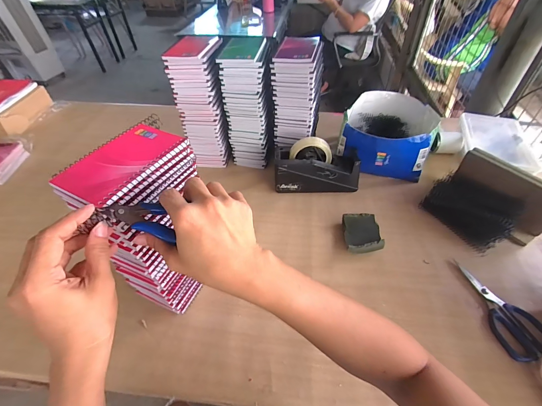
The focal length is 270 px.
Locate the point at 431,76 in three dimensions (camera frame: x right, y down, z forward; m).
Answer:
(0.892, -0.702, 1.466)

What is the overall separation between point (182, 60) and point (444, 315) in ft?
2.396

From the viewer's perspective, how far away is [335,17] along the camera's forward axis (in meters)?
2.384

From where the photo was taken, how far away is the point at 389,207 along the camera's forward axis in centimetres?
65.3

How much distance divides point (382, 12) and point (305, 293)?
9.087ft

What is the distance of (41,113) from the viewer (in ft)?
3.374

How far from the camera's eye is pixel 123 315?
502 millimetres

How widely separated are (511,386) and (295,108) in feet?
2.089

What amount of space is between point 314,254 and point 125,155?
1.309ft

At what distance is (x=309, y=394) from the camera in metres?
0.412

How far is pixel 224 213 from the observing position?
262 mm

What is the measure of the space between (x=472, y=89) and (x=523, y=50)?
0.239m

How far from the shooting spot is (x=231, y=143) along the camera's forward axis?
0.739m

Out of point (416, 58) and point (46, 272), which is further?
point (416, 58)

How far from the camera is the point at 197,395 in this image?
418mm

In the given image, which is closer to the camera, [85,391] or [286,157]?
[85,391]

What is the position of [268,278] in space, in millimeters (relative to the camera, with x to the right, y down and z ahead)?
(-2, 71, 260)

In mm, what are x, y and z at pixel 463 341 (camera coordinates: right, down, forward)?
(323, 232, 450)

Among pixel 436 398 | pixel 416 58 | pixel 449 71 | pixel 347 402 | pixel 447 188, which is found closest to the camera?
pixel 436 398

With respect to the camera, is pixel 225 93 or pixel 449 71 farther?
pixel 449 71

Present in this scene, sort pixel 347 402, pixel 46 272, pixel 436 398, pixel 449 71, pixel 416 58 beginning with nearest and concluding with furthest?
1. pixel 46 272
2. pixel 436 398
3. pixel 347 402
4. pixel 449 71
5. pixel 416 58

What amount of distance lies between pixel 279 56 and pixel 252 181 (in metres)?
0.319

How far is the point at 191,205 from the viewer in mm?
252
